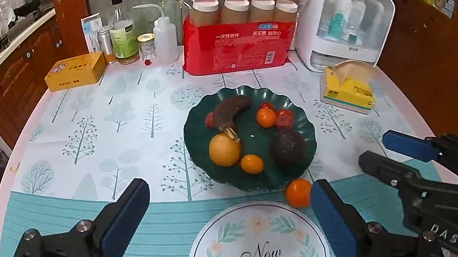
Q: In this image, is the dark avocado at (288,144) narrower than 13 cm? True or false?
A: True.
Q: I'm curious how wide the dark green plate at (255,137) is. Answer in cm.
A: roughly 23.9 cm
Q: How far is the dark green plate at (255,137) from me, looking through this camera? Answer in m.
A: 0.400 m from the camera.
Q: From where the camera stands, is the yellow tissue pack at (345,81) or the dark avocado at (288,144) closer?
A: It's the dark avocado.
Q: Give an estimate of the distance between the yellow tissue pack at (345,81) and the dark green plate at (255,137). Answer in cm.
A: Estimated: 26.4 cm.
